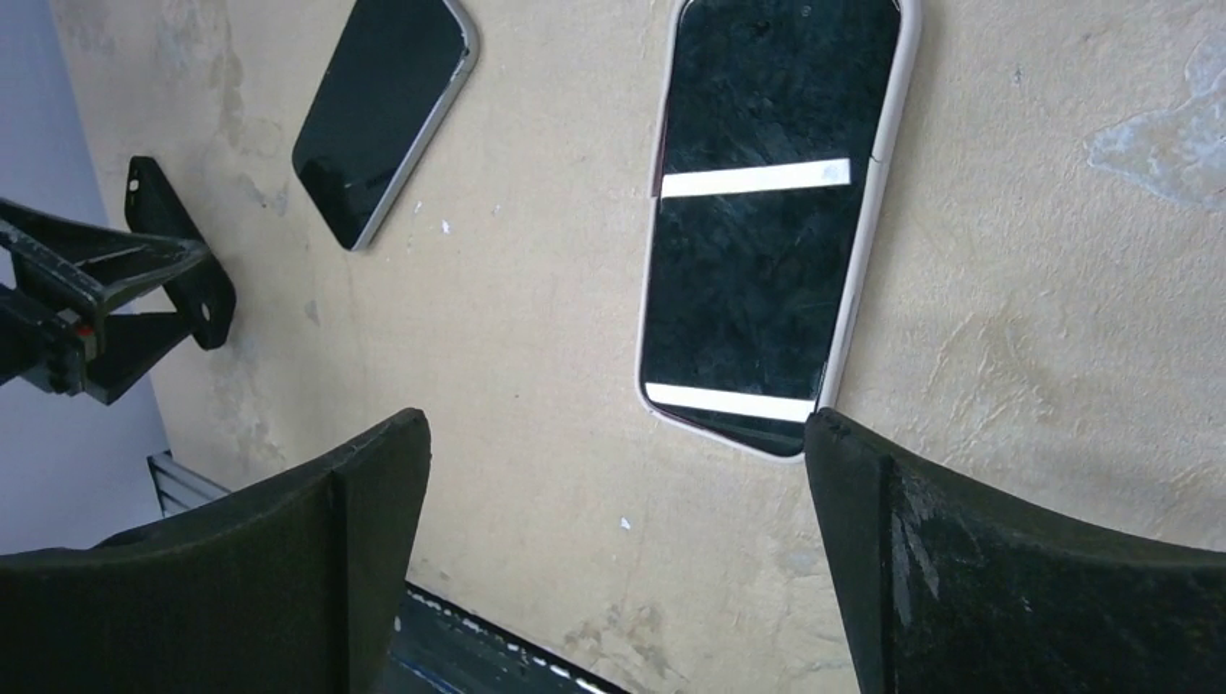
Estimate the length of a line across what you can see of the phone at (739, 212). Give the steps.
Actual span ≈ 7.4 cm
Opposite edges: (655, 199), (872, 233)
Apparent span = √((872 - 655)² + (233 - 199)²) = 220 px
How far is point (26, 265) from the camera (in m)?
0.336
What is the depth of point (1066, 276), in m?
0.166
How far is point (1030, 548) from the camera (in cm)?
6.9
